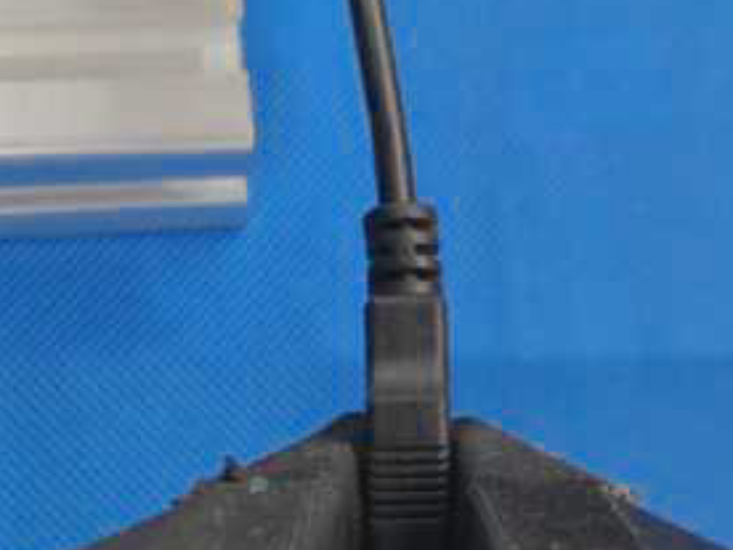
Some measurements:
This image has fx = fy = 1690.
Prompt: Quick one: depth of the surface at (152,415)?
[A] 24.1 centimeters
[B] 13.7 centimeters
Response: A

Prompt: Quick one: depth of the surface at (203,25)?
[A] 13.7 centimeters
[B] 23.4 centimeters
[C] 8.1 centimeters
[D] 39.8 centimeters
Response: B

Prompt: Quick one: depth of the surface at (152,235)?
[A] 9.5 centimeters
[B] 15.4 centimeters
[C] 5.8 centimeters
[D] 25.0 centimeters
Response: D

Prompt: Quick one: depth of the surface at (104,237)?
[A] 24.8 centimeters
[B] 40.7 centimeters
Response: A

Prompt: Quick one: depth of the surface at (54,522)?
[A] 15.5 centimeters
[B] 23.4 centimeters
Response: B

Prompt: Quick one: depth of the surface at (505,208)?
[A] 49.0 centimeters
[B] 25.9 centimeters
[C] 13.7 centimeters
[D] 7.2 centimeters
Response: B

